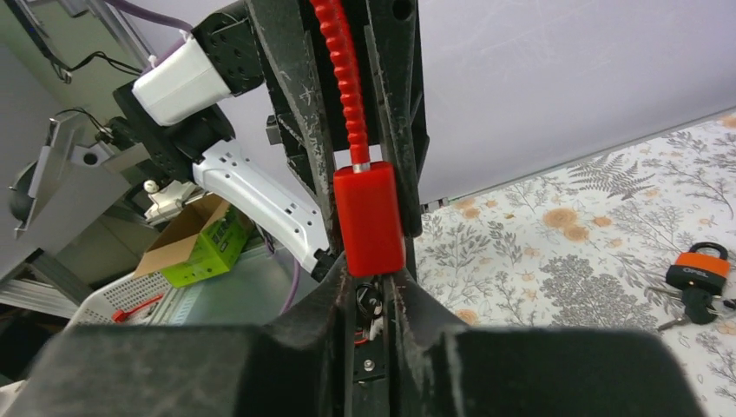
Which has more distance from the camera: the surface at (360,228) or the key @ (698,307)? The key @ (698,307).
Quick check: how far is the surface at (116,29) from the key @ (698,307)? About 33.9in.
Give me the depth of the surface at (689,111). About 26.1in.
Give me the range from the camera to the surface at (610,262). About 18.1in.
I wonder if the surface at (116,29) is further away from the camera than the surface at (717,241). Yes.
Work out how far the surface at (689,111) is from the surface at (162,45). About 36.4in.
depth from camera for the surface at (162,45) About 24.6in.
